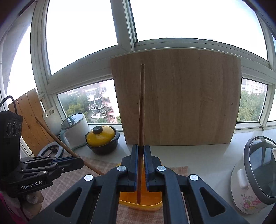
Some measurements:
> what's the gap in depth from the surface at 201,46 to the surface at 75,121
20.9 cm
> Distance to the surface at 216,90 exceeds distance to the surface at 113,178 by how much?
25.0 cm
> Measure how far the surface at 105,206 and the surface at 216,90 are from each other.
45.0 cm
